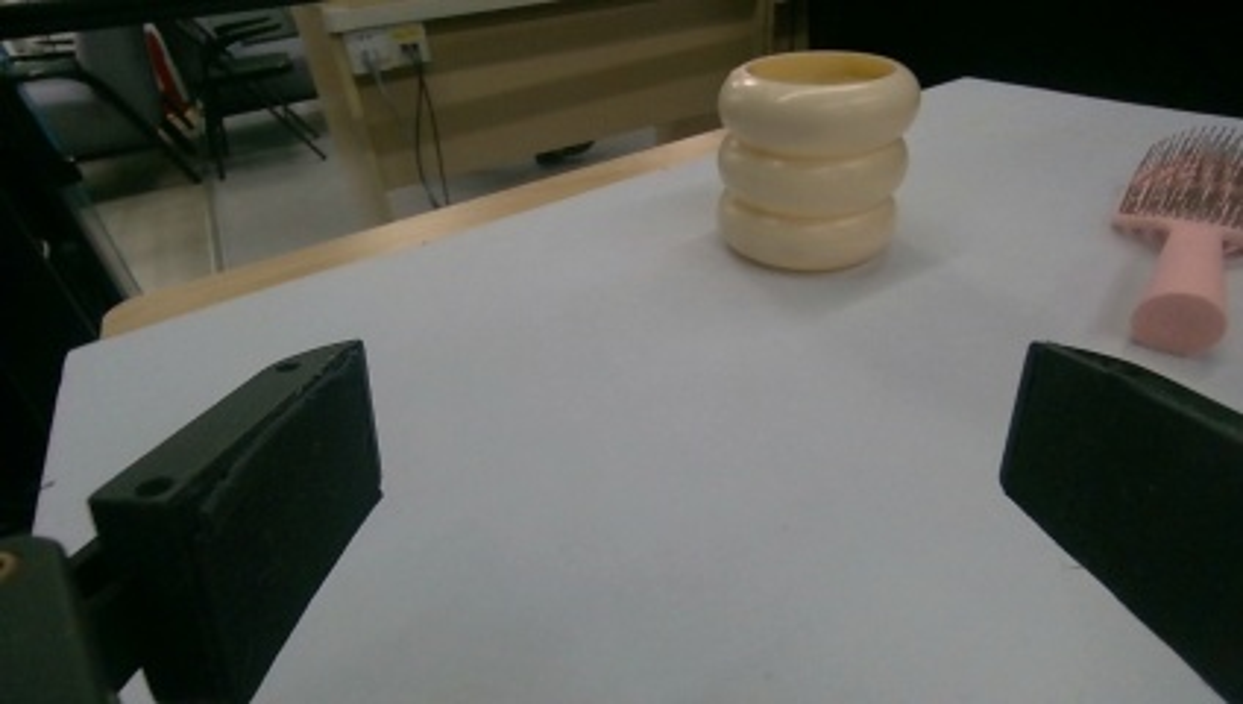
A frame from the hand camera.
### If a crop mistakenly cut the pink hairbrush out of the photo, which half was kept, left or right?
left

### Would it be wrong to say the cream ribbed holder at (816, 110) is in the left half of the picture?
yes

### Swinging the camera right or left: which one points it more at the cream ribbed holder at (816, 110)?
right

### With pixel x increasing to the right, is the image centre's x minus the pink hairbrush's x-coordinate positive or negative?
negative

